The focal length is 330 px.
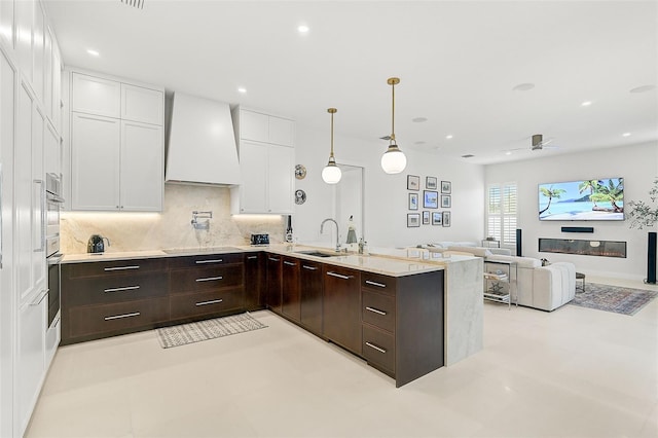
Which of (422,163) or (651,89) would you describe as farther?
(422,163)

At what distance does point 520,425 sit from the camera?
2.08m

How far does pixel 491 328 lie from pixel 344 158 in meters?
3.88

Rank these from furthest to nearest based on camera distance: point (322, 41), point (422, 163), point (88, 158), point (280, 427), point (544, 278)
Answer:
1. point (422, 163)
2. point (544, 278)
3. point (88, 158)
4. point (322, 41)
5. point (280, 427)

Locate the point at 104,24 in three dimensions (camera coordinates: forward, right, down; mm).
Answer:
(2787, -1922, -1667)

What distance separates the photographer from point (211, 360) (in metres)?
3.01

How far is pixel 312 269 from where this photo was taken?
359 cm

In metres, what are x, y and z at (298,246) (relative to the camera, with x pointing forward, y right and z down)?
(4.80, -0.45, 0.40)

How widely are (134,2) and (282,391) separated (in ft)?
10.5

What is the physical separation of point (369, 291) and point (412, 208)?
5.13m

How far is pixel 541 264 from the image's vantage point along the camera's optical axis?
16.6 feet

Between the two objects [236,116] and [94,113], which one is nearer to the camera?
[94,113]

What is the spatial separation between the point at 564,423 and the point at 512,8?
2.99 m

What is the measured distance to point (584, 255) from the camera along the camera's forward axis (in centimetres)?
780

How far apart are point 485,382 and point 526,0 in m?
2.97

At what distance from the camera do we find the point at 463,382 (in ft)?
8.62

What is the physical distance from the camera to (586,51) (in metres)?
3.19

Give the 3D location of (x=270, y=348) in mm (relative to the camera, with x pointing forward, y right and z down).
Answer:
(3295, -588, 1305)

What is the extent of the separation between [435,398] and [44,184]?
3.25 m

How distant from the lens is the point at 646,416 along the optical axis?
2.17m

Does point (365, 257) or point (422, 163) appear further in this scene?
point (422, 163)

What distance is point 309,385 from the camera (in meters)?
2.58

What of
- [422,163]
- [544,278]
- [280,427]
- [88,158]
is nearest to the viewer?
[280,427]
